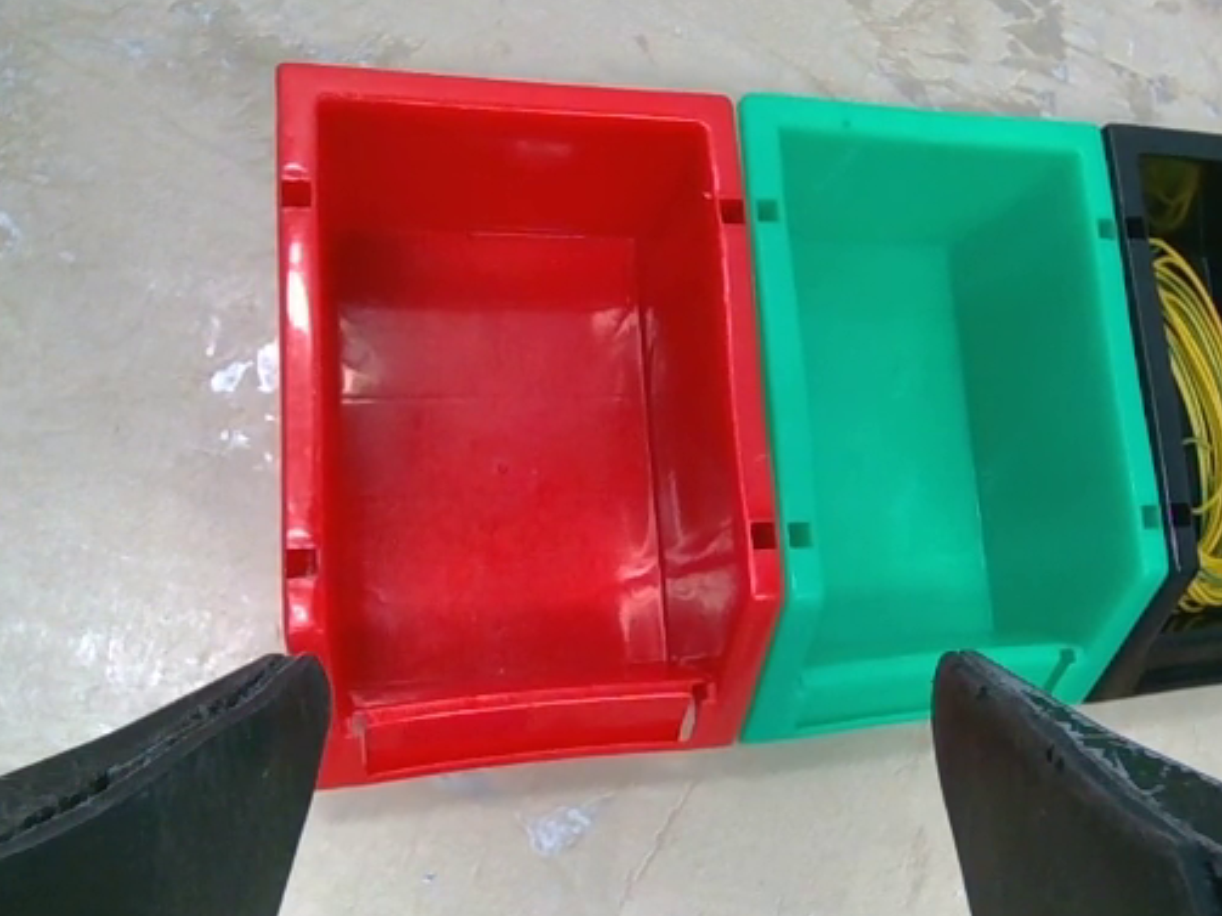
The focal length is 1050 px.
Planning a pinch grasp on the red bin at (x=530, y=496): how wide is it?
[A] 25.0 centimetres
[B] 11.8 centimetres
B
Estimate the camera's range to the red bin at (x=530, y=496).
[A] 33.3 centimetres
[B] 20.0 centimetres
A
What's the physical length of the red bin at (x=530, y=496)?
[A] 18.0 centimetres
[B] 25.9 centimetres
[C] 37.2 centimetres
A
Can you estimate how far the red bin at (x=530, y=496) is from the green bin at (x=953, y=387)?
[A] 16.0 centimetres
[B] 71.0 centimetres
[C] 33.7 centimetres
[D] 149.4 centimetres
A
